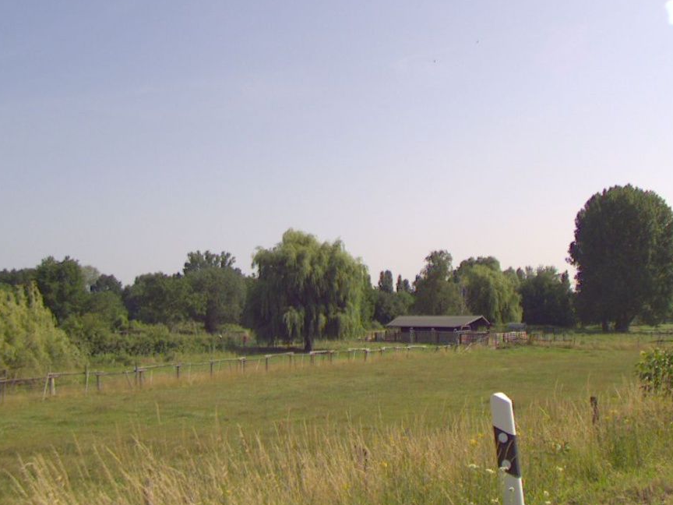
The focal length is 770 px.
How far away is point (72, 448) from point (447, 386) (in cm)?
2463

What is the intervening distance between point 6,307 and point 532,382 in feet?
98.3

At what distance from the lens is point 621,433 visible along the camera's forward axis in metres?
9.54

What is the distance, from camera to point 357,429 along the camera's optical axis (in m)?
24.1

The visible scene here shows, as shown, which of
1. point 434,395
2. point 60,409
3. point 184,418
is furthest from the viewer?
point 434,395

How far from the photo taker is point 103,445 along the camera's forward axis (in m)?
20.5

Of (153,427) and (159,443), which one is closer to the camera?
(159,443)

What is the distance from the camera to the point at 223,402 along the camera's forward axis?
32.9m

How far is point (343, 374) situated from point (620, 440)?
40676 mm

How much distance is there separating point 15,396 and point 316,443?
23.1m

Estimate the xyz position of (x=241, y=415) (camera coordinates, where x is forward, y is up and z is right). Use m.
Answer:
(28.86, -5.96, -3.68)

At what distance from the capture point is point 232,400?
115ft

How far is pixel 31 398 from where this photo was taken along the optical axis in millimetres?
35318

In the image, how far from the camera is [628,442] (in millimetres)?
9125

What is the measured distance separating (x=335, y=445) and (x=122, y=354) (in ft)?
156

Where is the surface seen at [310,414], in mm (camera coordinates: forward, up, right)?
(29297, -5948, -1066)

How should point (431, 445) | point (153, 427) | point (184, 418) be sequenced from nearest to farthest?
point (431, 445), point (153, 427), point (184, 418)

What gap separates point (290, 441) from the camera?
70.3 ft

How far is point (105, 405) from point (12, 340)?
547 inches

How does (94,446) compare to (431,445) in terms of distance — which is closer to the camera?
(431,445)

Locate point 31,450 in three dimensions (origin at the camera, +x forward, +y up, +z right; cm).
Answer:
(1902, -489, -786)

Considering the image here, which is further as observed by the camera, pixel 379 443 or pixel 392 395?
pixel 392 395

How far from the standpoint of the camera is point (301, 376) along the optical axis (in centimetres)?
4816
